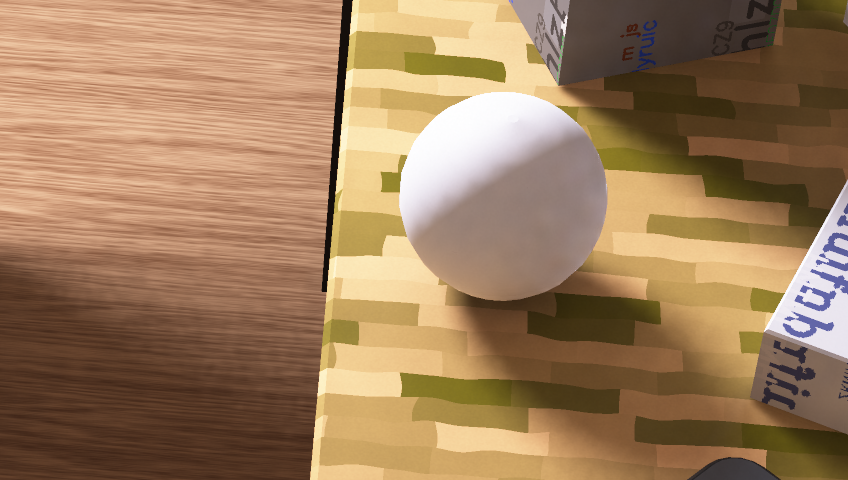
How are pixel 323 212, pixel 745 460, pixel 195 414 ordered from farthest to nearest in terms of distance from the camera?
pixel 323 212 > pixel 195 414 > pixel 745 460

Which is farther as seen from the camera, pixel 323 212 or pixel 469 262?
pixel 323 212

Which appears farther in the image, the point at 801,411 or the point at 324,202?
the point at 324,202

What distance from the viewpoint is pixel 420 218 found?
0.861 meters

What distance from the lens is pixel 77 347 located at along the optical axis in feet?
5.842

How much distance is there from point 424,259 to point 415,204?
0.056 ft

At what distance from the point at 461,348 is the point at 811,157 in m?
0.134

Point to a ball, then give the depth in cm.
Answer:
(503,196), 84.8 cm

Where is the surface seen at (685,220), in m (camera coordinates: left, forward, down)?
(-0.075, 0.917, -0.006)

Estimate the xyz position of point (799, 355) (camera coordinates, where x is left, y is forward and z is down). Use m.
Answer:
(-0.099, 0.849, 0.031)

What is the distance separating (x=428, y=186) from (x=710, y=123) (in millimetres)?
125

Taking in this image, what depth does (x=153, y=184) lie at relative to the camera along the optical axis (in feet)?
6.167

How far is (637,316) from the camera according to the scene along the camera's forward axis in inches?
34.93

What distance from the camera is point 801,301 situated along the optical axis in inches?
33.76

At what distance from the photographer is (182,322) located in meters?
1.801

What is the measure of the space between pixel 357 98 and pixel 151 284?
889 mm

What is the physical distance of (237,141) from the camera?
191.2 cm

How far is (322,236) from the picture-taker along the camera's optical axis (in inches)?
73.18
